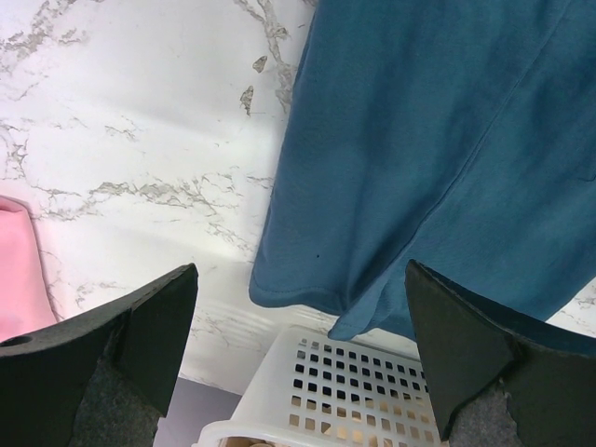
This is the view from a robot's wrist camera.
In this photo, of pixel [69, 356] and pixel [557, 226], the one closer to the camera is pixel [69, 356].
As far as I can tell, pixel [141, 281] is 31.4 centimeters from the camera.
Measured from the camera, pixel [20, 55] is 20.1 centimeters away.
